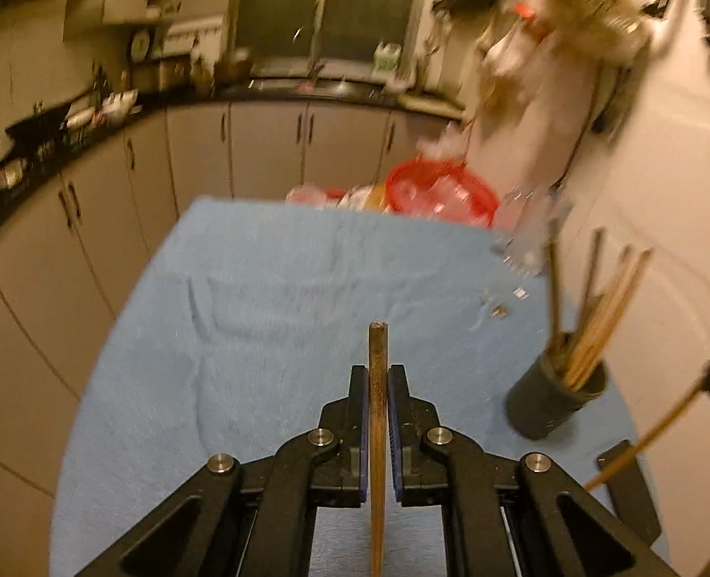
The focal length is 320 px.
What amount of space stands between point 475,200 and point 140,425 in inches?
38.08

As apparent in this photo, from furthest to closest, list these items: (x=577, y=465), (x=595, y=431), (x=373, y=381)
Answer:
(x=595, y=431)
(x=577, y=465)
(x=373, y=381)

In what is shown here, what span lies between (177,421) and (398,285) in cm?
33.3

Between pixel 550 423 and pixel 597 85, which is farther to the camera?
pixel 597 85

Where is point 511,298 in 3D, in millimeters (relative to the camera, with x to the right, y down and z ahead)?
(248, 16, 468)

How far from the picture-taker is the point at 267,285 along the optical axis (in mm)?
415

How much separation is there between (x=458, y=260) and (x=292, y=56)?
1794mm

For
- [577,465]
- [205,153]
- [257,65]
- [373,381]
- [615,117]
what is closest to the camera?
[373,381]

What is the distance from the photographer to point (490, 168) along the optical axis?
101.7 cm

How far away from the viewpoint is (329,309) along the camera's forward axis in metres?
0.400

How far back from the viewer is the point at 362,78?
1591 mm

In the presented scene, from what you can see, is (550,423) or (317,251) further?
(317,251)

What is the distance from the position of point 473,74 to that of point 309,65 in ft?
3.234

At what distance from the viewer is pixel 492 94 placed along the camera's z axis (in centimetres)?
86.7

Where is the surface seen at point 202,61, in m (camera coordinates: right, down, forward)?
(-0.887, -1.281, 1.320)

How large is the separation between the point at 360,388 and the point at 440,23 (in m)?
1.991

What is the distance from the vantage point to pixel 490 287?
0.482 meters

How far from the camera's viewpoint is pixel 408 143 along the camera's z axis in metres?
1.363

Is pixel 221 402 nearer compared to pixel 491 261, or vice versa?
pixel 221 402

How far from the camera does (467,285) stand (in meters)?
0.475

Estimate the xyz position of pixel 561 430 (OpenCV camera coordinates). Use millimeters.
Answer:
(247, 171, 299)

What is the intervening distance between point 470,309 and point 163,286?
1.427 feet

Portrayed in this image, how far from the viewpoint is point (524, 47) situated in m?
0.632
